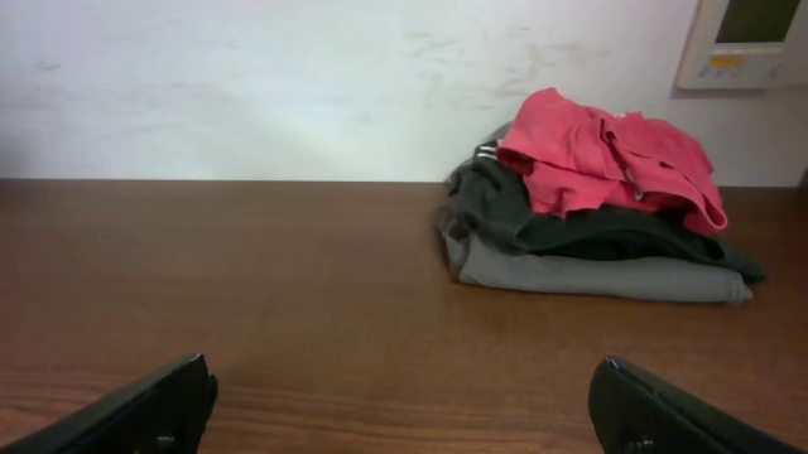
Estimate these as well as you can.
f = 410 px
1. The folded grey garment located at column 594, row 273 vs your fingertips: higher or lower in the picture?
Higher.
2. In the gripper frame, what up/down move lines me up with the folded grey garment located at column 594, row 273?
Down by 125mm.
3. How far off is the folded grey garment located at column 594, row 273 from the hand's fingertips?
About 334mm.
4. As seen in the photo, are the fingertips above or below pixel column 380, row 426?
Above.
